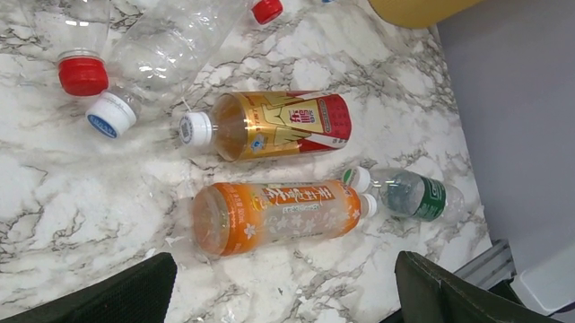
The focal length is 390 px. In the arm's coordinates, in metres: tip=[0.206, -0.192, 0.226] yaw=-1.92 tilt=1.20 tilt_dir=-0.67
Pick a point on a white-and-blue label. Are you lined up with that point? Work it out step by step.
White-and-blue label: at (100, 125)
Where the gripper would land if lowered straight down: (121, 278)
Error right in the image ≈ -0.034 m
Error up in the image ≈ 0.113 m
Image right, in the arm's axes = (cos(yaw), sin(yaw)) = (cos(-1.92), sin(-1.92)) = (-0.342, -0.940)
Image up, in the arm's axes = (-sin(yaw), cos(yaw)) = (0.940, -0.342)
Move = error right × image right + error up × image up = -0.034 × (-0.342, -0.940) + 0.113 × (0.940, -0.342) = (0.118, -0.007) m
Target = tip + move = (0.206, -0.192) + (0.118, -0.007) = (0.324, -0.199) m
Length of the move = √(0.118² + (-0.007)²) = 0.118 m
Lined up (within 0.02 m)? 0.118 ≥ 0.02, so no
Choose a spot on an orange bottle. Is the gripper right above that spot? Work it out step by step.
Orange bottle: at (258, 125)
Where the gripper would land if lowered straight down: (121, 278)
Error right in the image ≈ 0.087 m
Error up in the image ≈ 0.135 m
Image right, in the arm's axes = (cos(yaw), sin(yaw)) = (cos(-1.92), sin(-1.92)) = (-0.342, -0.940)
Image up, in the arm's axes = (-sin(yaw), cos(yaw)) = (0.940, -0.342)
Move = error right × image right + error up × image up = 0.087 × (-0.342, -0.940) + 0.135 × (0.940, -0.342) = (0.097, -0.128) m
Target = tip + move = (0.206, -0.192) + (0.097, -0.128) = (0.303, -0.320) m
Length of the move = √(0.097² + (-0.128)²) = 0.161 m
Lined up (within 0.02 m)? 0.161 ≥ 0.02, so no
